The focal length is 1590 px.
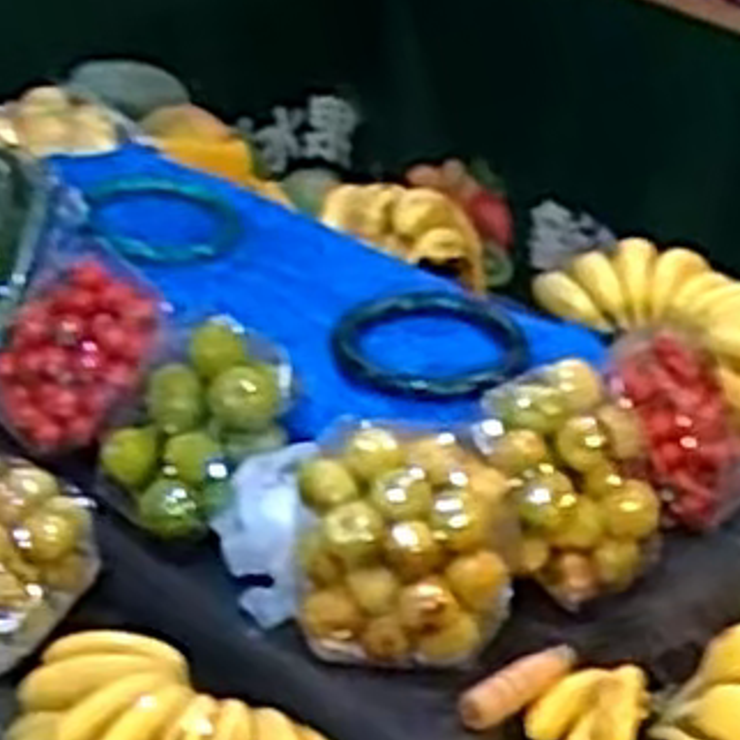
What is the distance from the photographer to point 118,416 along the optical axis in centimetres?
117.7

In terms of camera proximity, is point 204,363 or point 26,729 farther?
point 204,363

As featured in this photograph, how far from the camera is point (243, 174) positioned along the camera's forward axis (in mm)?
1632

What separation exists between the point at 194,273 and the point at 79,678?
44.9 centimetres

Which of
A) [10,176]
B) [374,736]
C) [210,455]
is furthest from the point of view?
[10,176]

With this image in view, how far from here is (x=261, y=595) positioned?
108.0cm

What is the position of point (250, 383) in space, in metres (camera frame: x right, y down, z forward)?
(-0.084, 0.011, 1.115)

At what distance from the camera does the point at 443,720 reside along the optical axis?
992 millimetres

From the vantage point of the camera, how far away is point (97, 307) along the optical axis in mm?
1239

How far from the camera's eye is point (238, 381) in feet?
3.65

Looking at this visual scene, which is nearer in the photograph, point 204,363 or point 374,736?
point 374,736

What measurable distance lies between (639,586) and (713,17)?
5.219 feet

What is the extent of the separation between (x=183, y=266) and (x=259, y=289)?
0.07 meters

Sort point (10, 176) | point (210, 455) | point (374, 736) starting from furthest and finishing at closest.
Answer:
1. point (10, 176)
2. point (210, 455)
3. point (374, 736)

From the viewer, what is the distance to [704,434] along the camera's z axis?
121.2 cm

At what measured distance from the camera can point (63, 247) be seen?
1315mm

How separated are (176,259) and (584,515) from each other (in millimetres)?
486

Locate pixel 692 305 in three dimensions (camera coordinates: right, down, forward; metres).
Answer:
(0.271, -0.053, 1.343)

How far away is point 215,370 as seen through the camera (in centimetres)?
113.2

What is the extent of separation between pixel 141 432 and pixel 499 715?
13.35 inches

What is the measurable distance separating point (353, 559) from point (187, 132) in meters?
0.83

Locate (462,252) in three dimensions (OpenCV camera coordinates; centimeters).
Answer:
(8.9, -11.1, 155.3)
